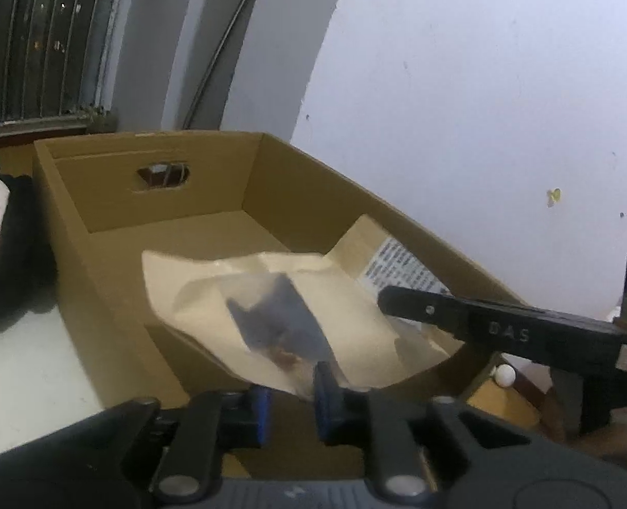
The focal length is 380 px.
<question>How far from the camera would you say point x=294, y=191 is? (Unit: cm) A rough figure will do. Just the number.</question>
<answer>43</answer>
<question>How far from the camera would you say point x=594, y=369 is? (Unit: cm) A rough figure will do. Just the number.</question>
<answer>12</answer>
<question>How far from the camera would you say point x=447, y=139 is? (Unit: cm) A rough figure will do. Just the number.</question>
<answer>113</answer>
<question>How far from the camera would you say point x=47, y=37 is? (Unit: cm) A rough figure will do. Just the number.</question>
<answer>146</answer>
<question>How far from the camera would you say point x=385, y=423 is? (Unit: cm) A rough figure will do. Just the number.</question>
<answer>8</answer>
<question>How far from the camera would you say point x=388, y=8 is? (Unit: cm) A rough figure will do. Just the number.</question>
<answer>72</answer>
